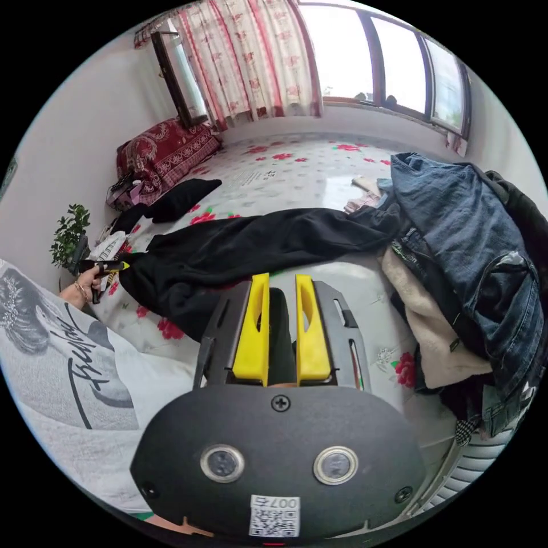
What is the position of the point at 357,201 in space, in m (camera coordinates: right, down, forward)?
(0.307, -0.279, 0.499)

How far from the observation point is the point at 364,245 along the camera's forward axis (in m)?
0.366

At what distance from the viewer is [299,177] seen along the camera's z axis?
0.699m

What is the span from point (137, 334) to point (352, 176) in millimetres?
1113

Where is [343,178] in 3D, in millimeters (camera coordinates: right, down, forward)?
(348, -488, 650)

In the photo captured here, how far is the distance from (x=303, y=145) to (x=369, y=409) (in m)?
1.538

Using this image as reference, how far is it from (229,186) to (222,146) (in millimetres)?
1224

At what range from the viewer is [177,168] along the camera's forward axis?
3.496 ft

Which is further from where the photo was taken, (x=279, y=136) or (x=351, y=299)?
(x=279, y=136)

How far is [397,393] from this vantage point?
215mm

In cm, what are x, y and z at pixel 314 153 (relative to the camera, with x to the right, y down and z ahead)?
(29.1, -87.5, 90.1)

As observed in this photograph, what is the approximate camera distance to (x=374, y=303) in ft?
1.073

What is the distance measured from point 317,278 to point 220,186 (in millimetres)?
783

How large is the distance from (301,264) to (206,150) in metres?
1.703

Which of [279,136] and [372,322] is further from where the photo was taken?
[279,136]

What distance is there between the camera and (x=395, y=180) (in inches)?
14.11

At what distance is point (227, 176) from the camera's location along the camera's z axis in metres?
0.887

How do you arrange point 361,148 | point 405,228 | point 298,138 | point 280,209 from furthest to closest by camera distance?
point 298,138
point 361,148
point 280,209
point 405,228

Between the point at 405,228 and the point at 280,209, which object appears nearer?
the point at 405,228

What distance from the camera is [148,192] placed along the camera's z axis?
95.0 centimetres

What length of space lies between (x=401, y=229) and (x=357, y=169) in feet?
2.060

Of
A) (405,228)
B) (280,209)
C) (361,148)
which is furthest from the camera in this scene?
(361,148)

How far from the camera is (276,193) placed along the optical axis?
0.641 meters
